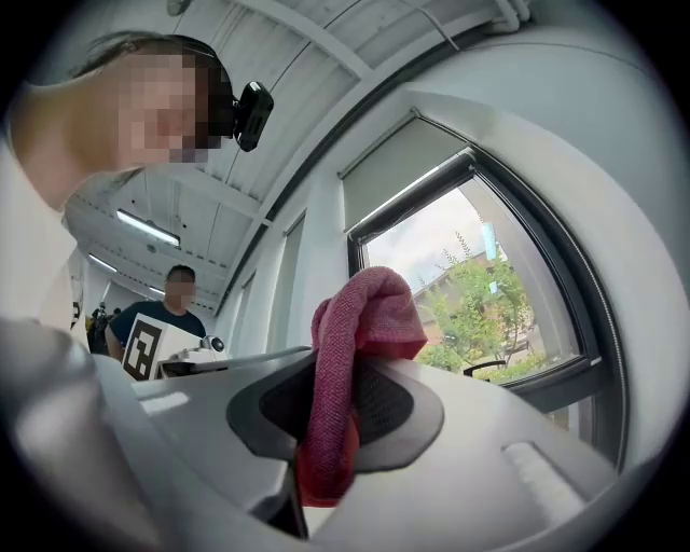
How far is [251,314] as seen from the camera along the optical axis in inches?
49.27

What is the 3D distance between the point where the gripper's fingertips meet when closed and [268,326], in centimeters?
132.8

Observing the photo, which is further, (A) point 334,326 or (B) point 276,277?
(B) point 276,277

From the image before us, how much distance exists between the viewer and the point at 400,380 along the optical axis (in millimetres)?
65

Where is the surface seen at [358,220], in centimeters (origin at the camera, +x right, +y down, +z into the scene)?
(7.2, -28.2, 84.4)

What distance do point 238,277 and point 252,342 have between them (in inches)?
89.21

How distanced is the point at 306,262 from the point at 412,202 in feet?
1.764

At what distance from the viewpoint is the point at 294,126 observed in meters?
1.101

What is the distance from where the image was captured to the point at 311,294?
0.552m

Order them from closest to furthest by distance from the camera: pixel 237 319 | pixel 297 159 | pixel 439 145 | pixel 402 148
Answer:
pixel 439 145
pixel 402 148
pixel 297 159
pixel 237 319

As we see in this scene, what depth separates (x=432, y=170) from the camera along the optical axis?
1.938 ft

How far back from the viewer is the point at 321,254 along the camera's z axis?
2.229ft

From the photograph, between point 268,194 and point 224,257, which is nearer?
point 268,194

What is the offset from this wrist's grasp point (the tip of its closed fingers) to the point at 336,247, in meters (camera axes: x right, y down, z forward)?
(-0.032, -0.179, 0.677)

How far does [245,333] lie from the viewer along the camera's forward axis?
3.964 feet

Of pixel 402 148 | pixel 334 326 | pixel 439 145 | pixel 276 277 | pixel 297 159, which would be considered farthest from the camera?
pixel 276 277

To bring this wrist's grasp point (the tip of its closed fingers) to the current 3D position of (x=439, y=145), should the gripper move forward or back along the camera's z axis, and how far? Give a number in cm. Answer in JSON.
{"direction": "forward", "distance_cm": 50.1}

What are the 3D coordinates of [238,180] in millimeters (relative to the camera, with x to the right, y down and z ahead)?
(-1173, -1027, 1475)

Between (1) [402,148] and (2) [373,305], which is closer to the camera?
(2) [373,305]

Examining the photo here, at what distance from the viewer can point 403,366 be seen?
0.075m

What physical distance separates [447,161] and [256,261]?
2.341 meters

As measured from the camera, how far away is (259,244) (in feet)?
6.966

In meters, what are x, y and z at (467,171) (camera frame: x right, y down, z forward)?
(0.517, -0.429, 0.527)

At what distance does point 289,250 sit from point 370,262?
0.904 metres

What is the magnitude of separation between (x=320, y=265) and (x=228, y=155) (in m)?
1.669

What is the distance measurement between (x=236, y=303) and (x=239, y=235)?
1.235m

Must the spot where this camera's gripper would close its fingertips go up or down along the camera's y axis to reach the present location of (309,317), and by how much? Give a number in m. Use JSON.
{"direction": "down", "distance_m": 0.089}
